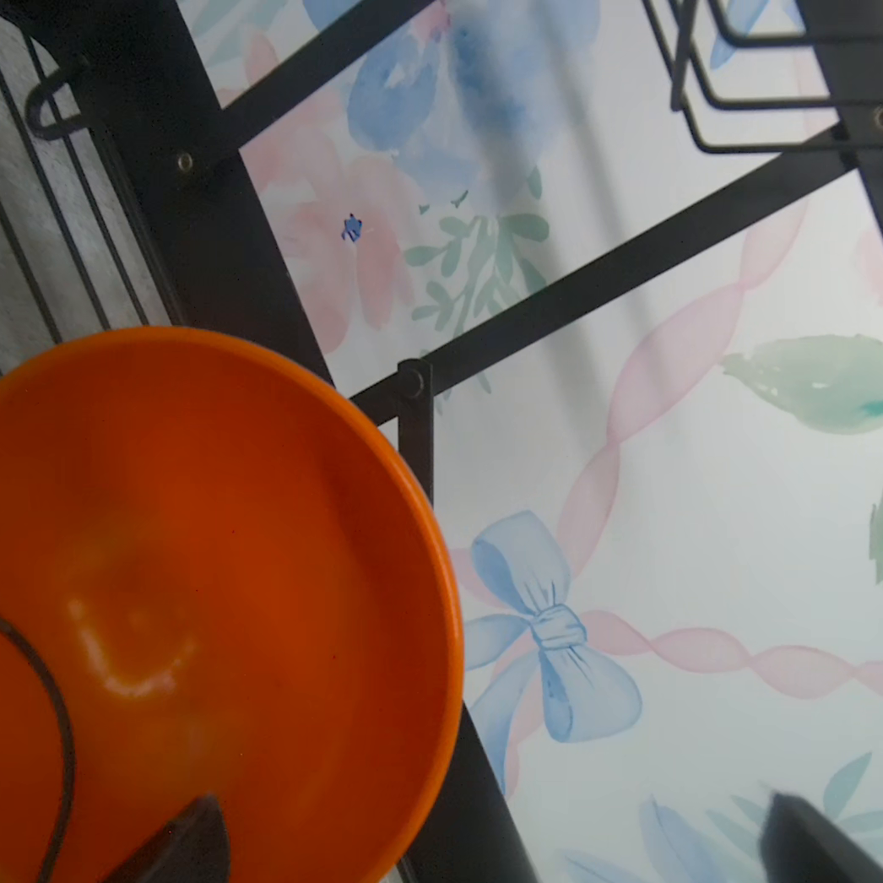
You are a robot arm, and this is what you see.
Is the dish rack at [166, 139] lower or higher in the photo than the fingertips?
higher
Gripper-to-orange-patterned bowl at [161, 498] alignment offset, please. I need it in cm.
left 6.9 centimeters, up 3.5 centimeters
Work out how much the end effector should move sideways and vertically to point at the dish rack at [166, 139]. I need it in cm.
left 10.9 centimeters, up 10.5 centimeters
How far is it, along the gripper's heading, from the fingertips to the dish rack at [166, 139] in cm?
16.2 centimeters
